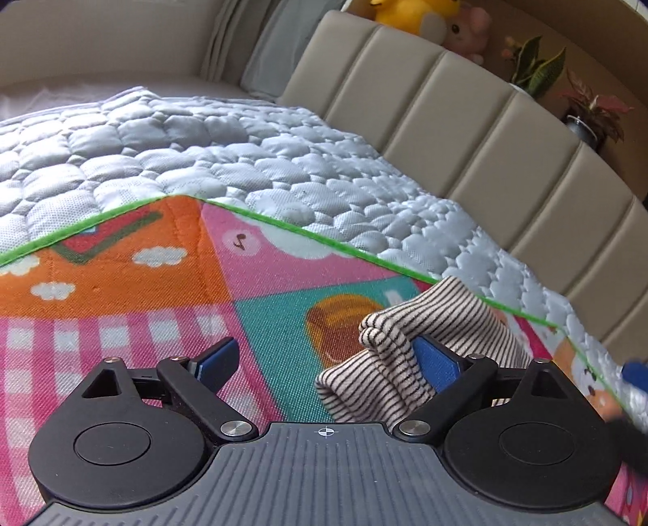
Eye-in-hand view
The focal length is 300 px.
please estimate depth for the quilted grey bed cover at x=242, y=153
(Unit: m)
It's 0.387 metres away.

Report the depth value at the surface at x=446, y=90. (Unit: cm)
55.6 centimetres from the camera.

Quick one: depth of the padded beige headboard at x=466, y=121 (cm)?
55.6 centimetres, roughly.

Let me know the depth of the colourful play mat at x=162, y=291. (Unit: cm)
17.2 centimetres from the camera.

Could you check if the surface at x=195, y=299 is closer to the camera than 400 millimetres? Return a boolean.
True

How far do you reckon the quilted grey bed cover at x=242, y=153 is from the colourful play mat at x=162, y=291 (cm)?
About 27.6 centimetres.

